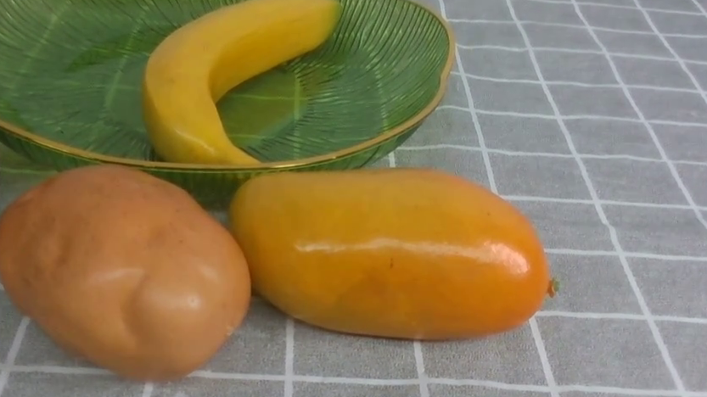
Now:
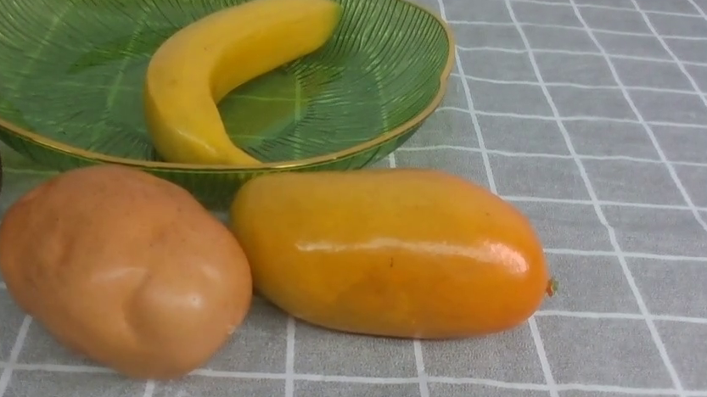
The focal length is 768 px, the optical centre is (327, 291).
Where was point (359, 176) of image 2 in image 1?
[358, 175]
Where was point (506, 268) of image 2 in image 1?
[507, 268]
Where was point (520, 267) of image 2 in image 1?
[521, 268]
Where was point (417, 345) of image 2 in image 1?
[417, 346]
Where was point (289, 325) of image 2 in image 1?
[288, 326]
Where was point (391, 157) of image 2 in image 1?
[391, 156]
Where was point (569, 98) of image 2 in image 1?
[570, 97]
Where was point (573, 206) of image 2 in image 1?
[574, 206]
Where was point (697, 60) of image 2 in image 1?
[698, 59]
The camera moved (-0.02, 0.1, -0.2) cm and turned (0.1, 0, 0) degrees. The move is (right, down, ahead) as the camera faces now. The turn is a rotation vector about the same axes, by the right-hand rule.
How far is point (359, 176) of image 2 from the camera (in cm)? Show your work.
In image 1: (358, 175)
Lens distortion: small
With the camera's turn undone = (358, 175) rotated by (-0.1, 0, 0) degrees = (358, 176)
Parallax in x = 358 - 359 = -1 px, too small to triangulate
Estimated depth ≈ 29.3 cm
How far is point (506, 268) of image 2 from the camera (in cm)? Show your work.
In image 1: (507, 268)
Lens distortion: small
With the camera's turn undone = (507, 268) rotated by (-0.1, 0, 0) degrees = (507, 269)
Parallax in x = 507 - 506 = 1 px, too small to triangulate
Estimated depth ≈ 26.8 cm
